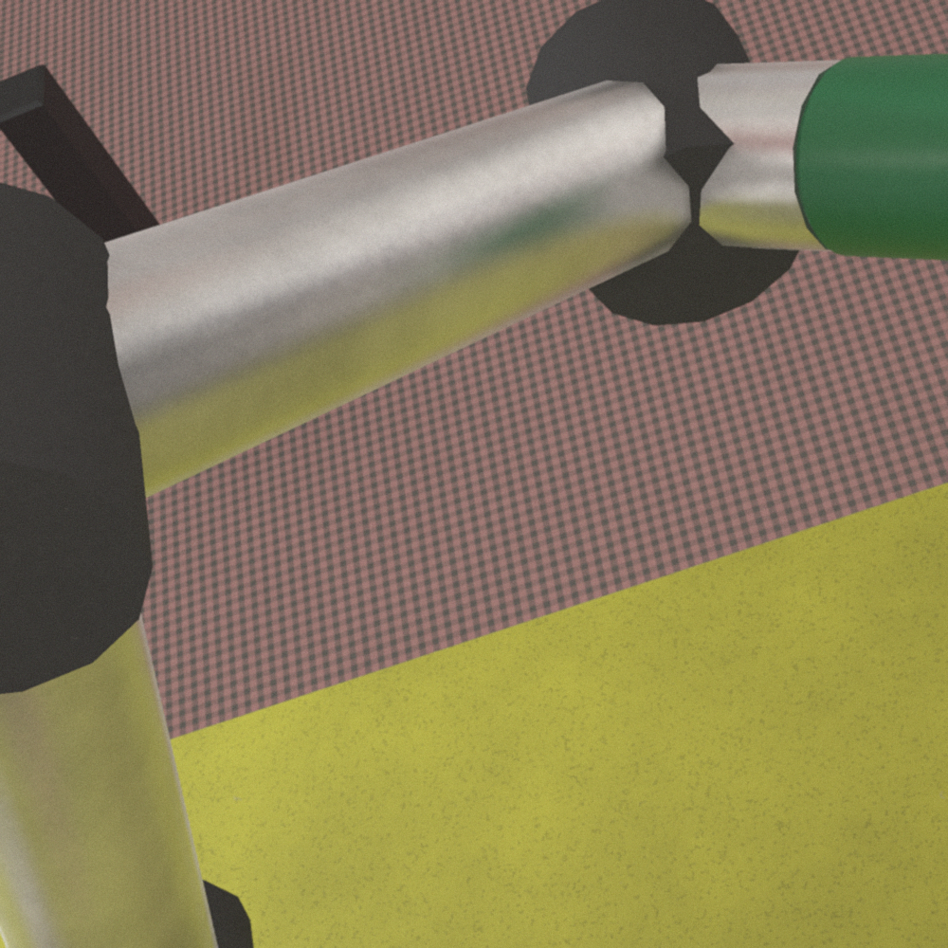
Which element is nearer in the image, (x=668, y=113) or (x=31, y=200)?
(x=31, y=200)

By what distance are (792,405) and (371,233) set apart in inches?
53.71

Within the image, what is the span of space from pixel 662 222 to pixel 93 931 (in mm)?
270

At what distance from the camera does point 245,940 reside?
2.176ft

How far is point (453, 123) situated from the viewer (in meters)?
2.234

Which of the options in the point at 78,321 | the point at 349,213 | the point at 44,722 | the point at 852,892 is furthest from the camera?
the point at 852,892

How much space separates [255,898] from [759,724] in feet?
0.725

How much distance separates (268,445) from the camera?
2.045m

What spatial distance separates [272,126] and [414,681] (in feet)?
5.262

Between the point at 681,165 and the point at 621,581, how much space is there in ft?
3.899

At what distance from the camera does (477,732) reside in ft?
2.691

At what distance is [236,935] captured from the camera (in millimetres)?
658

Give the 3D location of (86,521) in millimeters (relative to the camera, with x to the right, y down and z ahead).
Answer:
(-77, 10, 391)

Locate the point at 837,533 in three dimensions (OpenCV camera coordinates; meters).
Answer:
(0.150, 0.025, 0.812)

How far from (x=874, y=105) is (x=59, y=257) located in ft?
0.866

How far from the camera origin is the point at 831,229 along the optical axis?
0.596 meters

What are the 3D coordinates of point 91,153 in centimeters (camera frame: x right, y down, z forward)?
(-35.6, -29.9, 182.7)

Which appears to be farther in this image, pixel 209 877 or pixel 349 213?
pixel 209 877

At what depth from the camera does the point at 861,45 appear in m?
2.066

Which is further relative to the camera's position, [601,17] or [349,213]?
[601,17]

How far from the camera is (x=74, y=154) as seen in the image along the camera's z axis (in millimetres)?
1795

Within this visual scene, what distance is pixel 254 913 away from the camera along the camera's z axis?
2.654ft

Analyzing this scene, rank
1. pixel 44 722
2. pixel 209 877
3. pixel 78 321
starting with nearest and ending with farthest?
pixel 78 321 → pixel 44 722 → pixel 209 877
